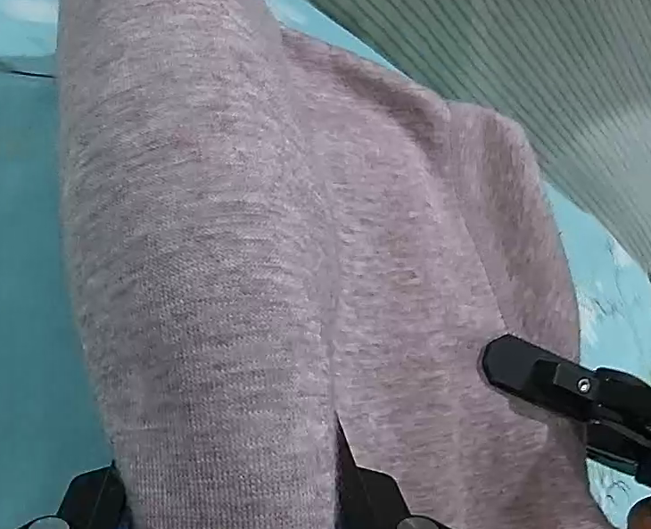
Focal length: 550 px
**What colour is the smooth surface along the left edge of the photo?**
Teal blue

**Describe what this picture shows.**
A greyish-pink knitted fabric item fills most of the view over a blue surface, with black gripper parts at the bottom, another black mechanical part at the right, and a pale green ribbed material in the top right corner.

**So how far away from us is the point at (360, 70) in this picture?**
19 cm

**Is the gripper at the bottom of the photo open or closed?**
Open

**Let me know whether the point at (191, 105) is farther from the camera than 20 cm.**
no

